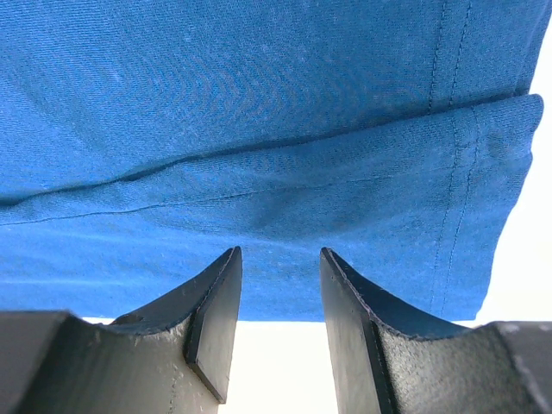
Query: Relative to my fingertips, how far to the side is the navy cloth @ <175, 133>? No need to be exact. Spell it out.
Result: forty-two millimetres to the left
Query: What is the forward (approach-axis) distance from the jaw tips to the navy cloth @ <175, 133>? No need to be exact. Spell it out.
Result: thirty-one millimetres
